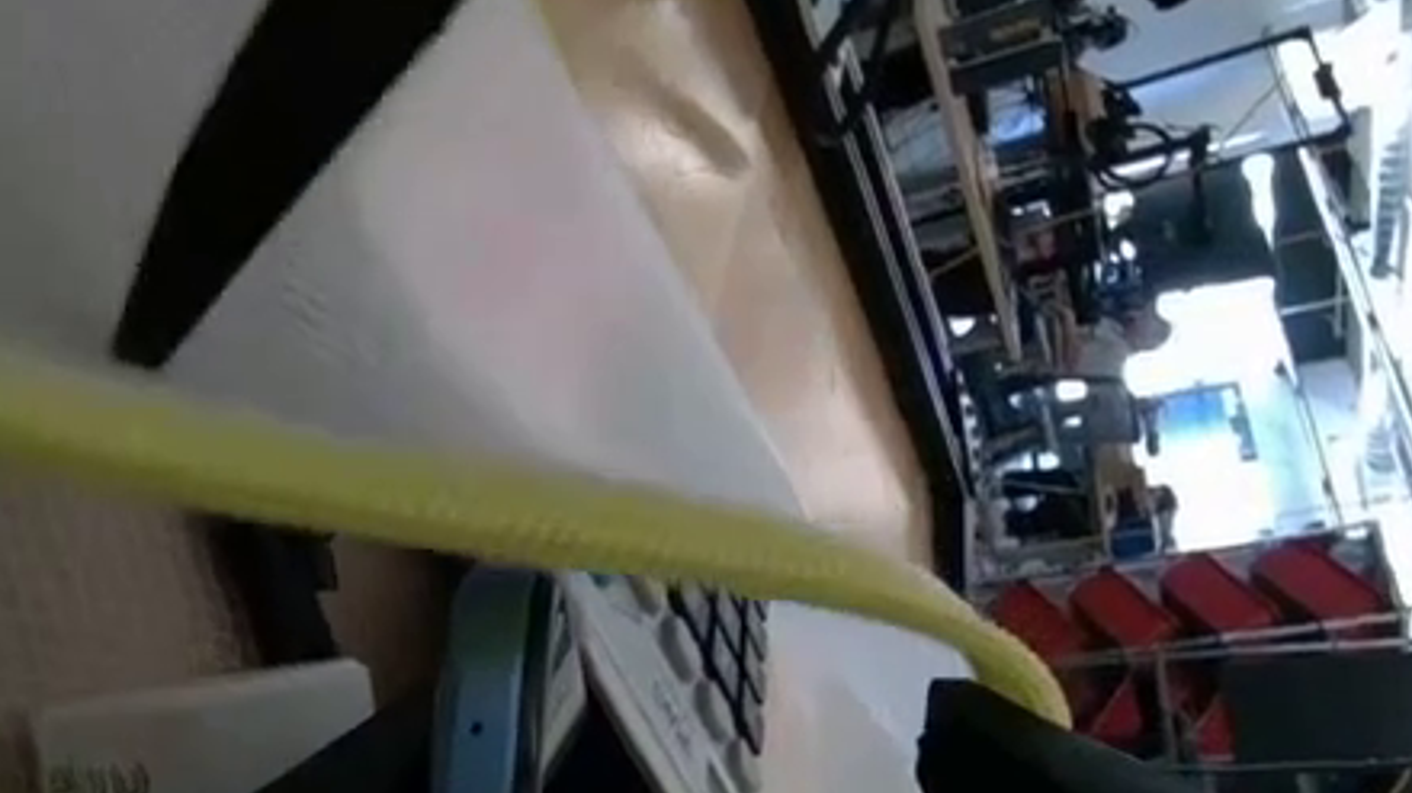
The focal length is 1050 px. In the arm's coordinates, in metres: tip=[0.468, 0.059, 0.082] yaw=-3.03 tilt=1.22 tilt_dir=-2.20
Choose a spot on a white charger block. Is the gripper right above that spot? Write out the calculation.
White charger block: at (155, 756)
Where the gripper would land: (163, 781)
Gap right in the picture ≈ -0.010 m
Gap up in the picture ≈ 0.000 m
Picture right, in the arm's axes = (cos(yaw), sin(yaw)) = (cos(-3.03), sin(-3.03)) = (-0.994, -0.111)
Picture up, in the arm's axes = (-sin(yaw), cos(yaw)) = (0.111, -0.994)
Move = gap right × picture right + gap up × picture up = -0.010 × (-0.994, -0.111) + 0.000 × (0.111, -0.994) = (0.010, 0.001) m
Goal = tip + move = (0.468, 0.059) + (0.010, 0.001) = (0.478, 0.060) m
Distance to move = √(0.010² + 0.001²) = 0.010 m
Lined up (within 0.02 m)? 0.010 < 0.02, so yes
